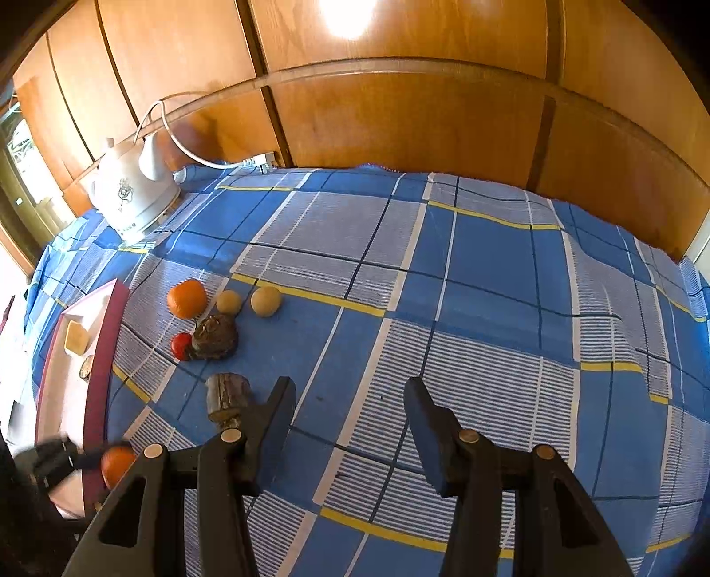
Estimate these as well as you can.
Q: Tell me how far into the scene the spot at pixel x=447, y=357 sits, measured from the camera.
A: 19.2 cm
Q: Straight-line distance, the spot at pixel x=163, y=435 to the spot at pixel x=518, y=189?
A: 48.9 cm
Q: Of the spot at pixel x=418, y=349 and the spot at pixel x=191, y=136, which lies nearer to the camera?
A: the spot at pixel x=418, y=349
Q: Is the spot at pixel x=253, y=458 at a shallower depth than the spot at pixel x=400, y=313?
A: yes
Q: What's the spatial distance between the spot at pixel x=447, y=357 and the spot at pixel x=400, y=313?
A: 5.3 cm
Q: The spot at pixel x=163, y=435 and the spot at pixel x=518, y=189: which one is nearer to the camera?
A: the spot at pixel x=163, y=435
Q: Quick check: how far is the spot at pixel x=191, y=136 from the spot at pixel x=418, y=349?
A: 55.5 cm
